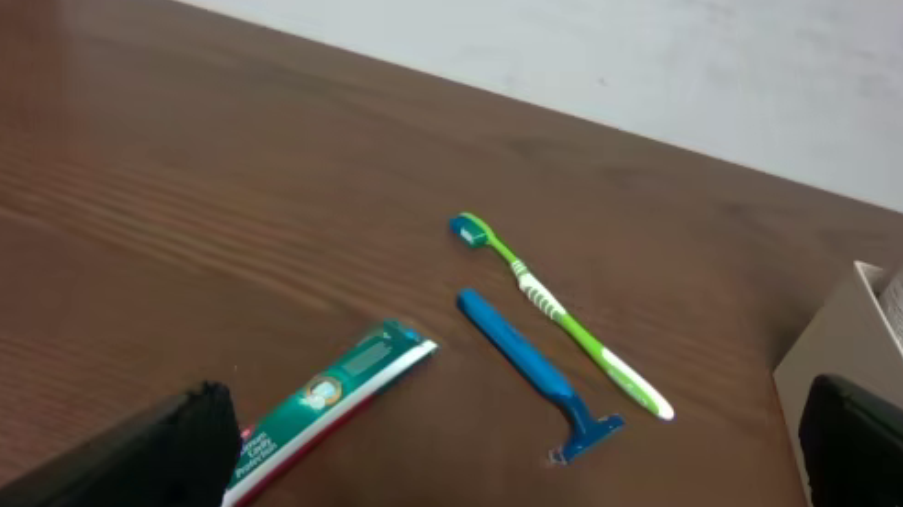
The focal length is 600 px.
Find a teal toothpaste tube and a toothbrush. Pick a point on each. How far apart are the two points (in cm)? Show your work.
Teal toothpaste tube: at (393, 349), depth: about 29.6 cm
Toothbrush: at (470, 226), depth: about 39.9 cm
Gap across the image: about 6.5 cm
Depth gap = 39.9 - 29.6 = 10.3 cm
Distance = sqrt(gap across the image^2 + depth gap^2) = sqrt(6.5^2 + 10.3^2) = 12.2 cm
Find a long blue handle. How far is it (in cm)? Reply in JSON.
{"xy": [483, 315], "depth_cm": 33.3}
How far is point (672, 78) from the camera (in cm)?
58.2
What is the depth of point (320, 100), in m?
0.519
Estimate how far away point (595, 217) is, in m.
0.465
